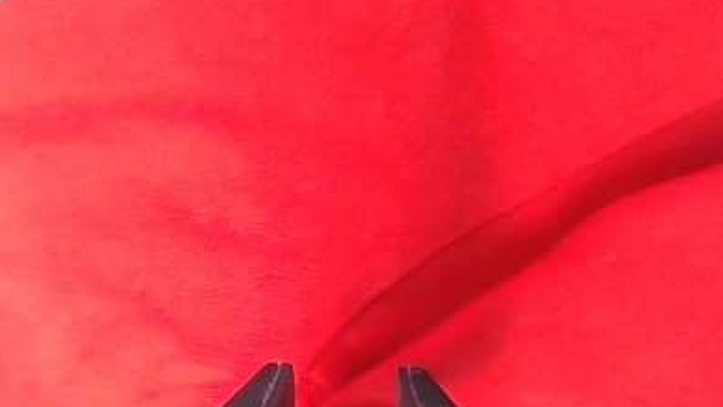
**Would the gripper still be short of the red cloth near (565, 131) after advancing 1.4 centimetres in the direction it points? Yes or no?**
Yes

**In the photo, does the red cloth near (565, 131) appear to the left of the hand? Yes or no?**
No

